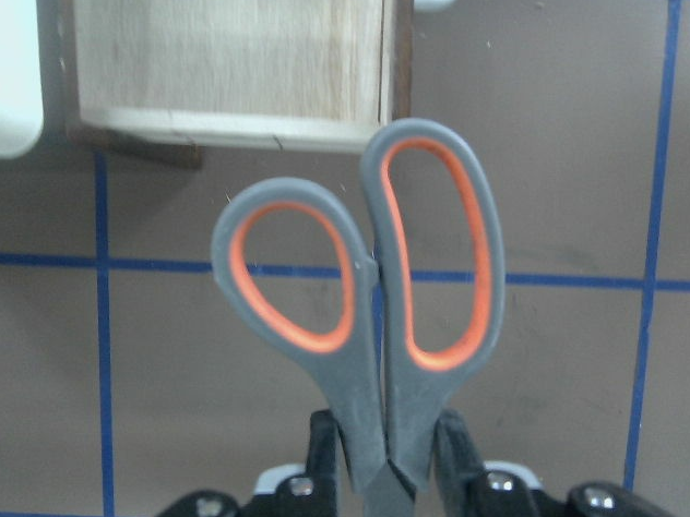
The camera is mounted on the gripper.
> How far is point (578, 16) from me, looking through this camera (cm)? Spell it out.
Forty-two centimetres.
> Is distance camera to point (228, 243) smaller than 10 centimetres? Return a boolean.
False
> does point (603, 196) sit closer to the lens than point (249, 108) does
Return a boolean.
False
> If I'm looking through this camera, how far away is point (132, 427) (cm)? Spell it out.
Forty-five centimetres.
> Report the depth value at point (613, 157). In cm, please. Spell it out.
Forty-three centimetres.
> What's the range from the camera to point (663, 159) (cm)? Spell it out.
Forty-three centimetres.
